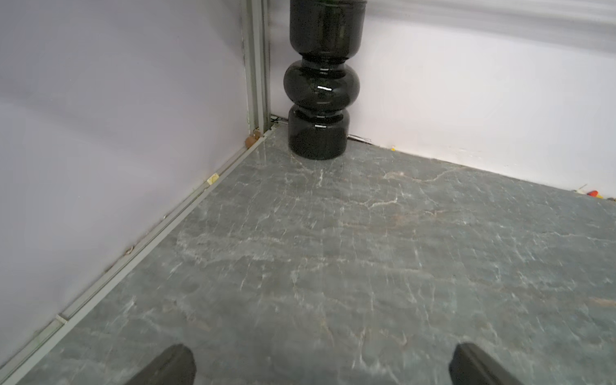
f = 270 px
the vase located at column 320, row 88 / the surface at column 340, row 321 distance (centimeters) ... 25.3
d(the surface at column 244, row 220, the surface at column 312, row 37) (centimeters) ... 20.7
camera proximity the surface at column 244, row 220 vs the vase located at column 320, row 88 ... surface at column 244, row 220
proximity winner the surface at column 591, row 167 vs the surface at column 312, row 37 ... surface at column 312, row 37
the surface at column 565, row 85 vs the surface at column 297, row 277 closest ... surface at column 297, row 277
